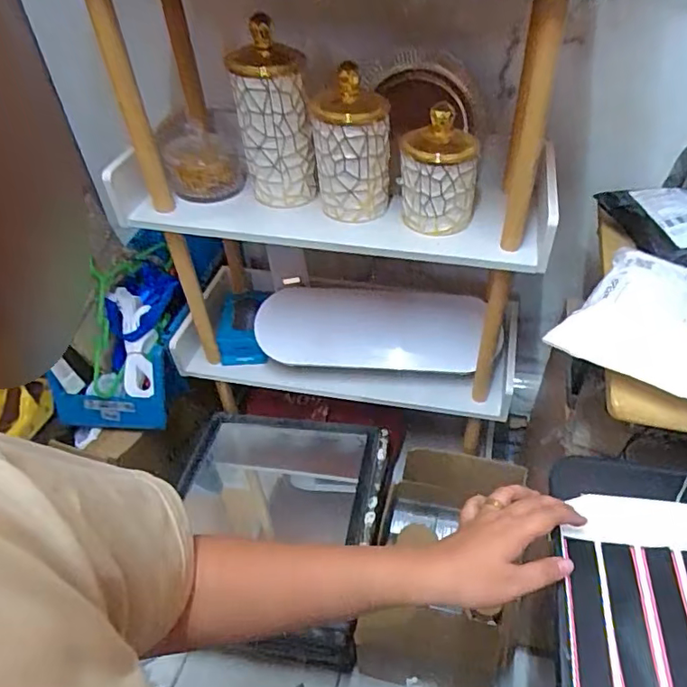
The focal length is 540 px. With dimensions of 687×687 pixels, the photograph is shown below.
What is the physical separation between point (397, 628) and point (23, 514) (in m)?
0.761

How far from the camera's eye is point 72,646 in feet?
0.801

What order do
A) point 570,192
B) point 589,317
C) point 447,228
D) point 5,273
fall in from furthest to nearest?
point 570,192 → point 5,273 → point 447,228 → point 589,317

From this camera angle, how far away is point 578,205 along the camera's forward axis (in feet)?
3.422

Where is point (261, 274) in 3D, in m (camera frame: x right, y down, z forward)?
(-0.152, -0.131, 1.108)

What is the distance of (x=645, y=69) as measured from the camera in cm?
85.7

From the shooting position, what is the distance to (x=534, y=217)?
0.671 metres

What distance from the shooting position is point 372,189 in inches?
28.93

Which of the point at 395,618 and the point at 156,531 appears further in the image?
the point at 395,618

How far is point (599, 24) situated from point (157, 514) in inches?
35.80

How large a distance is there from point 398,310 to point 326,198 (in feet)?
0.820

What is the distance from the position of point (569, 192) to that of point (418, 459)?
0.608 meters

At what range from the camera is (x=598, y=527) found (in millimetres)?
459

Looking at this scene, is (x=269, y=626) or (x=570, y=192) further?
(x=570, y=192)

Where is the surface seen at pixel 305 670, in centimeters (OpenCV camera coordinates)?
(-6.8, 62.4, 101.6)

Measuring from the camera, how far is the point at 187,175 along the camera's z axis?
0.818 meters

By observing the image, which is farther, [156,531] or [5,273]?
[5,273]

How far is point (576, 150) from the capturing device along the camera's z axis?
1002mm

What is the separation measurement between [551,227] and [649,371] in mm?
224

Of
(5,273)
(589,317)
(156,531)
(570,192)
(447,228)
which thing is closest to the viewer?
(156,531)

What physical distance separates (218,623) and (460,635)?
1.967 ft

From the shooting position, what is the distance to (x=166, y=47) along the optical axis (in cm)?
74.4

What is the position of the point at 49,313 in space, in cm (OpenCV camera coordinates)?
(-48.4, -4.6, 99.2)
